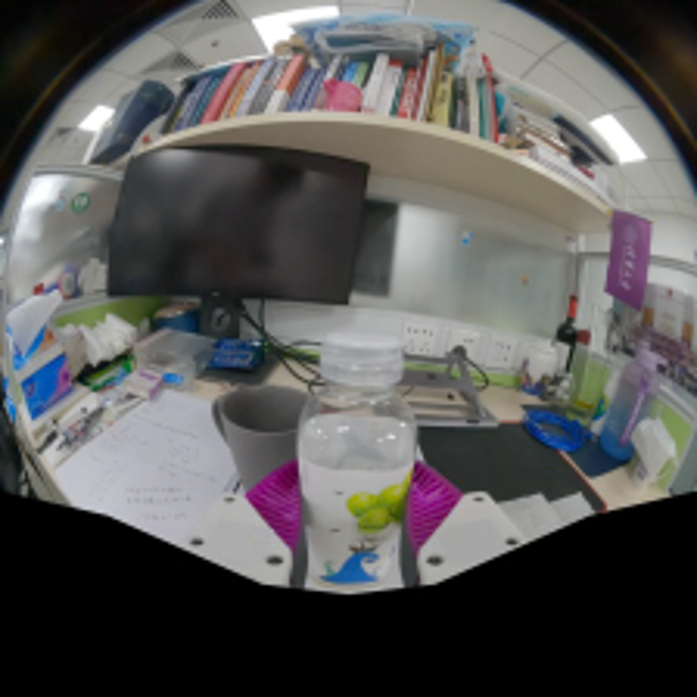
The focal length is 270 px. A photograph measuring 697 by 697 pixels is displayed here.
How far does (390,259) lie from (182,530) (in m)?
0.62

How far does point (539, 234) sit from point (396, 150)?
46.7 cm

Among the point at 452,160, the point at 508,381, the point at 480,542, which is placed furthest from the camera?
the point at 508,381

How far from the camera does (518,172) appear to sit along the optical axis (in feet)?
1.13

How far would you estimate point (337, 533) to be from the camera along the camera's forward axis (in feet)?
0.34

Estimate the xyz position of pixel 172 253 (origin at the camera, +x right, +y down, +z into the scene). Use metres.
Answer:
(-0.353, -0.186, 0.431)

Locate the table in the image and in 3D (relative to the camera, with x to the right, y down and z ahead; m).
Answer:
(210, 387), at (-0.256, 0.074, 0.447)

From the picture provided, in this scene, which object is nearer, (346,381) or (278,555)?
(278,555)

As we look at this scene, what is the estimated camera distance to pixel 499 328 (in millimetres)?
638

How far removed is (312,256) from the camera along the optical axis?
521mm

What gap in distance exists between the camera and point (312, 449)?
0.10 meters

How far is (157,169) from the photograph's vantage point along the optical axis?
0.35 metres

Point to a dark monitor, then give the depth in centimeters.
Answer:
(238, 225), 45.8 centimeters

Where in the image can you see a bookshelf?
[374, 94]

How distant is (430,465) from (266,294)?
16.79 inches

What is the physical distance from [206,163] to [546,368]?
875mm

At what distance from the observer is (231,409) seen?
224mm

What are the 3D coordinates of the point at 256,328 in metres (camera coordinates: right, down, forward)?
(-0.213, -0.043, 0.594)

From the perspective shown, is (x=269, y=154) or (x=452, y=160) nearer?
(x=452, y=160)

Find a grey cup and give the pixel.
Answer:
(262, 430)

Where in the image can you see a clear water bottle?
[365,455]

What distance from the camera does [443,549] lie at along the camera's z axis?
0.06 metres
